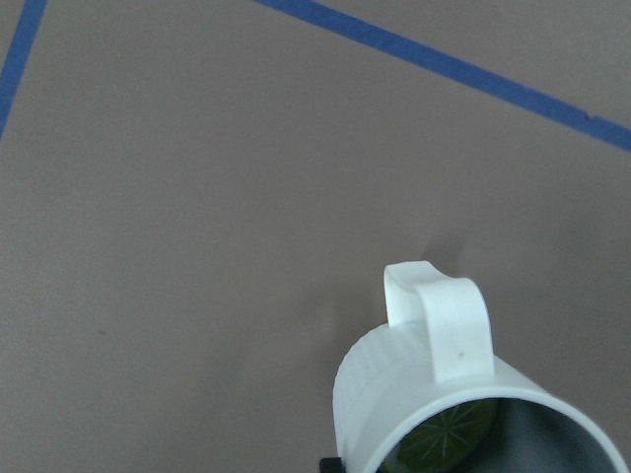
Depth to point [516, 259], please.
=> 23 centimetres.
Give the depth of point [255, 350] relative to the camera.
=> 24 centimetres.
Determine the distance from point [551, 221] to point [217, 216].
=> 17 centimetres.
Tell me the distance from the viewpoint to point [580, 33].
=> 22 centimetres.
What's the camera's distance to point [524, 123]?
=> 23 centimetres.
